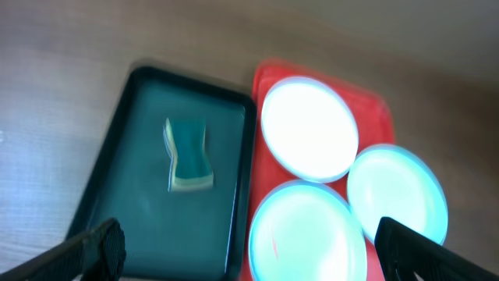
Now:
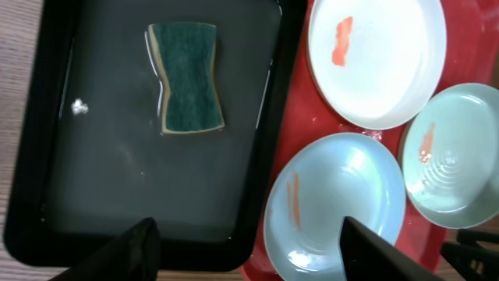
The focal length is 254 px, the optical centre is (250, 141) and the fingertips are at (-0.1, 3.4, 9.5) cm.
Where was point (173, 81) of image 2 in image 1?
[180, 152]
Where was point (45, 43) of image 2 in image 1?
[111, 131]
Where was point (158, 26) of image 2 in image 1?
[172, 120]
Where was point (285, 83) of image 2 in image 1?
[250, 150]
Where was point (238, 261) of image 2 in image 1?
out of view
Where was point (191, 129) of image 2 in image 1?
[192, 177]
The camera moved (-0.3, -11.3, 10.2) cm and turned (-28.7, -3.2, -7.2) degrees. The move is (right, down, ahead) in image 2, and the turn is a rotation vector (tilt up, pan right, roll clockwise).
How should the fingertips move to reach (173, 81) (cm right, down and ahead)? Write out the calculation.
In image 1: (180, 152)
Lens distortion: small
Corrected for the turn = (180, 152) rotated by (28.7, 3.2, 7.2) degrees = (196, 8)
Parallax in y = 8 - 81 = -73 px
Pixels from centre = 8 - 141 = -133 px
Depth = (focal length × move down - pixels from centre × move ahead) / parallax = (254 × (-11.3) - (-133) × 10.2) / (-73) = (-2870.2 - (-1356.6)) / (-73) = -1513.6 / (-73) = 20.7 cm
Right of the camera = (x - centre x) × depth / focal length = (173 - 250) × 20.7 / 254 = -6.3 cm
Down from the camera = (y - centre y) × depth / focal length = (81 - 141) × 20.7 / 254 = -4.9 cm
From the fingertips = (right, down, depth) - fingertips = (-6.3, -4.9, 20.7) - (-0.1, 3.4, 9.5) = (-6.2, -8.3, 11.2) cm
Is that point where the fingertips would close? no
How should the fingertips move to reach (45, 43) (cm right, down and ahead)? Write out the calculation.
In image 1: (111, 131)
Lens distortion: small
Corrected for the turn = (111, 131) rotated by (28.7, 3.2, 7.2) degrees = (117, -29)
Parallax in x = 117 - 45 = 72 px
Pixels from centre = 117 - 250 = -133 px
Depth = (focal length × move right - pixels from centre × move ahead) / parallax = (254 × (-0.3) - (-133) × 10.2) / 72 = (-76.2 - (-1356.6)) / 72 = 1280.4 / 72 = 17.8 cm
Right of the camera ≈ -14.6 cm
Down from the camera ≈ -7.0 cm
From the fingertips = (right, down, depth) - fingertips = (-14.6, -7.0, 17.8) - (-0.1, 3.4, 9.5) = (-14.5, -10.4, 8.3) cm
Is that point where the fingertips would close? no
